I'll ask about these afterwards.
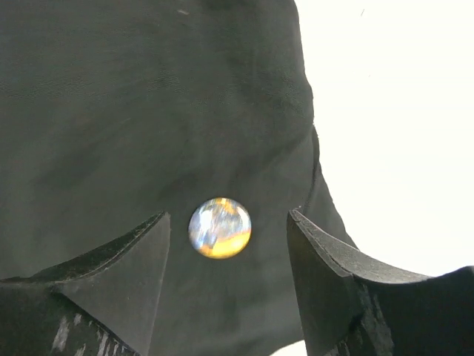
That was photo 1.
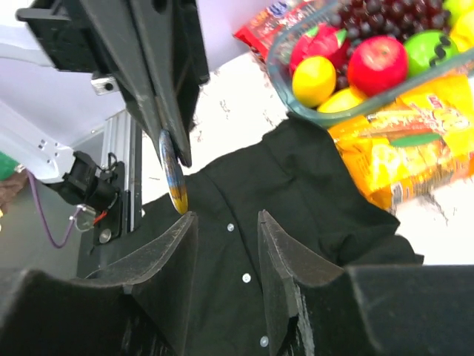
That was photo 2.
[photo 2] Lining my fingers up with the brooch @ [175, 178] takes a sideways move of 23 mm left.
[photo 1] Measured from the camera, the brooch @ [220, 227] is 219 mm away.
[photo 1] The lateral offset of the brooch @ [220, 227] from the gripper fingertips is 8 mm left.
